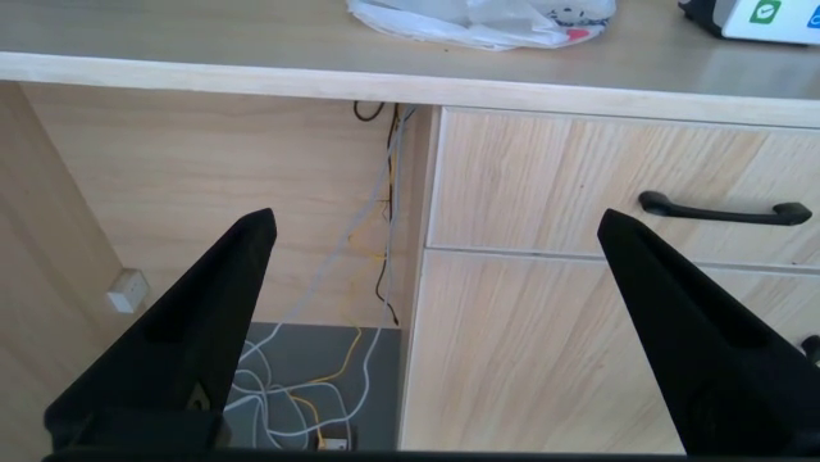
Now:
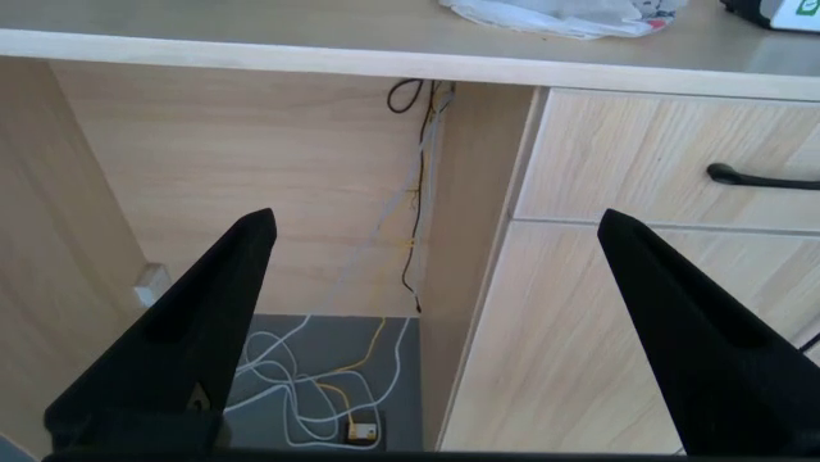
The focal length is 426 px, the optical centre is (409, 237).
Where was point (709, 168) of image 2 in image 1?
[640, 197]
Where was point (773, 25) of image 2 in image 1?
[724, 33]
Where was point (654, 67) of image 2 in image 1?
[558, 84]
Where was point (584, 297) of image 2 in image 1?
[522, 329]
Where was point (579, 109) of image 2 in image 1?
[480, 130]
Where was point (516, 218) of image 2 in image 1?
[430, 247]
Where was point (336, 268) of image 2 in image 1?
[312, 277]
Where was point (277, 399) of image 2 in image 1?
[248, 411]
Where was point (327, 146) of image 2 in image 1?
[295, 154]
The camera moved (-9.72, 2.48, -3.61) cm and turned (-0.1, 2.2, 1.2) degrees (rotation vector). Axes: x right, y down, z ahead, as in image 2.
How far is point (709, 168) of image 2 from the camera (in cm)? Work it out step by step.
In image 1: (640, 197)
Lens distortion: small
Corrected for the turn = (640, 197) rotated by (0.1, -2.2, -1.2) degrees = (618, 192)
Shift in x = 618 - 709 = -91 px
Pixels from centre = 618 - 409 = 209 px
Depth = (focal length × move right - pixels from centre × move ahead) / shift = (426 × (-9.72) - 209 × (-3.61)) / (-91) = (-4140.72 - (-754.49)) / (-91) = -3386.23 / (-91) = 37.2 cm
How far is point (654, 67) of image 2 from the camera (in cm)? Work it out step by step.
In image 1: (558, 84)
Lens distortion: small
Corrected for the turn = (558, 84) rotated by (0.1, -2.2, -1.2) degrees = (537, 82)
Shift in x = 537 - 654 = -117 px
Pixels from centre = 537 - 409 = 128 px
Depth = (focal length × move right - pixels from centre × move ahead) / shift = (426 × (-9.72) - 128 × (-3.61)) / (-117) = (-4140.72 - (-462.08)) / (-117) = -3678.64 / (-117) = 31.4 cm
